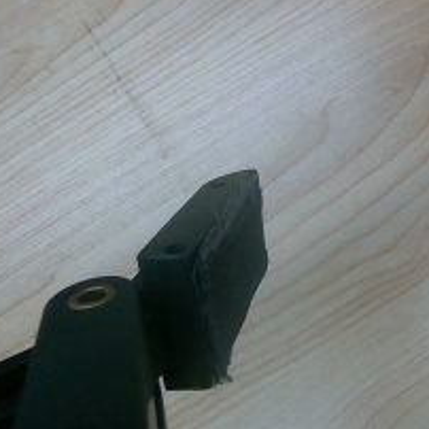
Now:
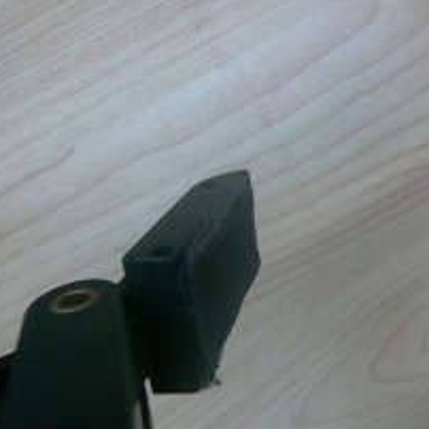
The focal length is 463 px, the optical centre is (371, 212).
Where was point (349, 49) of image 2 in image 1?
[303, 168]
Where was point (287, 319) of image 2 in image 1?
[258, 427]
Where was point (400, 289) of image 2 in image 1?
[362, 392]
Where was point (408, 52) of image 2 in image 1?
[358, 166]
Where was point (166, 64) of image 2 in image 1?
[137, 192]
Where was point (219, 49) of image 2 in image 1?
[185, 175]
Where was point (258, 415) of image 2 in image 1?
out of view
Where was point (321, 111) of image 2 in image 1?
[281, 227]
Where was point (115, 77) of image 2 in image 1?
[90, 206]
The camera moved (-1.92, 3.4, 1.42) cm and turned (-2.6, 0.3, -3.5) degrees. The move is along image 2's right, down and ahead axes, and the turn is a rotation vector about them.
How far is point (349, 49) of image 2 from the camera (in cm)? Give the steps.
Same point in image 1: (303, 168)
Lens distortion: small
Corrected for the turn = (303, 168) rotated by (2.6, -0.3, 3.5) degrees = (304, 142)
Disparity in y = 142 − 49 = 93 px
Pixels from centre = 142 − 212 = -70 px
Depth = (focal length × move down − pixels from centre × move ahead) / disparity = (463 × 3.4 − (-70) × 1.42) / 93 = (1574.2 − (-99.4)) / 93 = 1673.6 / 93 = 18.0 cm
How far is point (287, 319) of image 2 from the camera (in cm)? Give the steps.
Same point in image 1: (258, 427)
Lens distortion: small
Corrected for the turn = (258, 427) rotated by (2.6, -0.3, 3.5) degrees = (246, 395)
Disparity in y = 395 − 319 = 76 px
Pixels from centre = 395 − 212 = 183 px
Depth = (focal length × move down − pixels from centre × move ahead) / disparity = (463 × 3.4 − 183 × 1.42) / 76 = (1574.2 − 259.86) / 76 = 1314.34 / 76 = 17.3 cm
